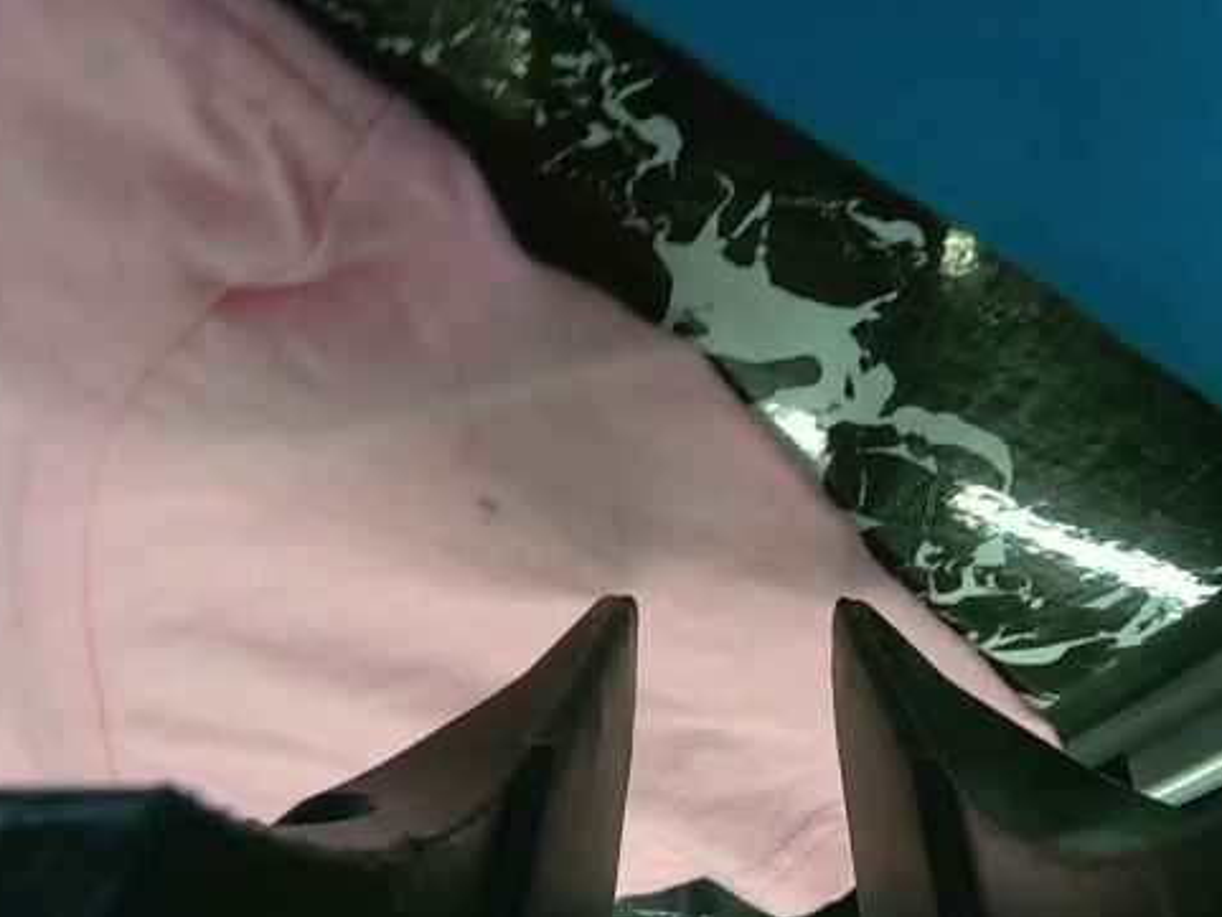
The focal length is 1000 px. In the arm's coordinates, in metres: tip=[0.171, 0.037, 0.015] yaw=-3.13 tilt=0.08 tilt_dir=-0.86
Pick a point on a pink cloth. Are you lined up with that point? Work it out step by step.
Pink cloth: at (285, 458)
Where the gripper would land: (735, 588)
Error right in the image ≈ -0.061 m
Error up in the image ≈ 0.029 m
Image right, in the arm's axes = (cos(yaw), sin(yaw)) = (cos(-3.13), sin(-3.13)) = (-1.000, -0.012)
Image up, in the arm's axes = (-sin(yaw), cos(yaw)) = (0.012, -1.000)
Move = error right × image right + error up × image up = -0.061 × (-1.000, -0.012) + 0.029 × (0.012, -1.000) = (0.061, -0.028) m
New position = tip + move = (0.171, 0.037) + (0.061, -0.028) = (0.232, 0.009) m
Length of the move = √(0.061² + (-0.028)²) = 0.067 m
Lined up (within 0.02 m)? 0.067 ≥ 0.02, so no
